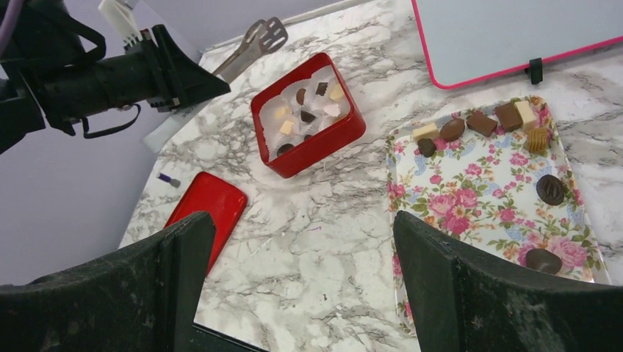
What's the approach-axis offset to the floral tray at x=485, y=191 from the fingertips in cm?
around 16.6cm
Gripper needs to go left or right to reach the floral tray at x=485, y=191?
right
